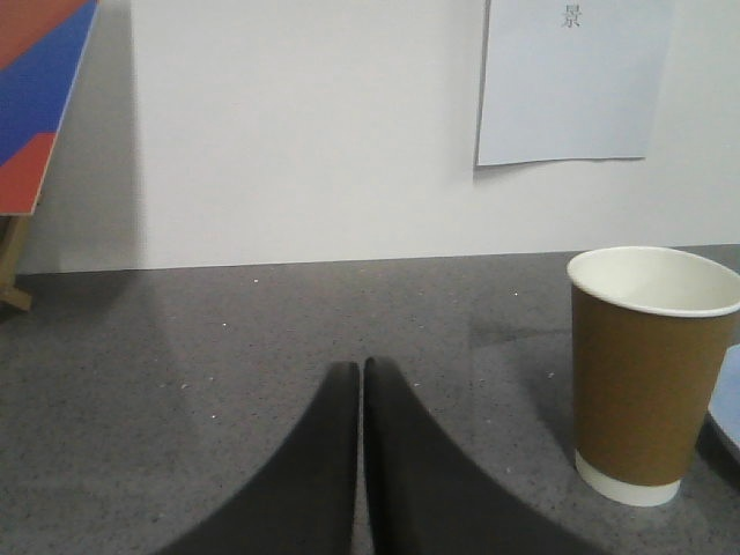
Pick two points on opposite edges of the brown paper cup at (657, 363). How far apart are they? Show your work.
Real span ≈ 14.7 cm
Opposite edges: (652, 248), (663, 502)
Span in pixels = sqrt((663 - 652)^2 + (502 - 248)^2) = 254 px
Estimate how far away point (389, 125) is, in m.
0.65
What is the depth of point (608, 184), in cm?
68.8
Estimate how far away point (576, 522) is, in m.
0.32
